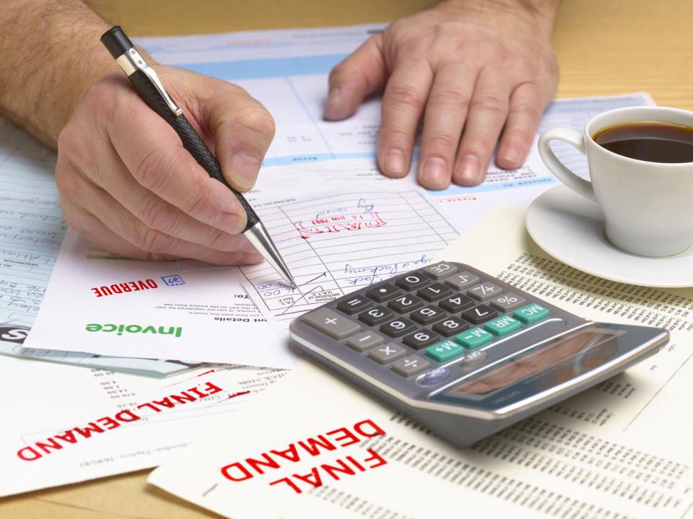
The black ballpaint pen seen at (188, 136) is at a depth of 47 cm.
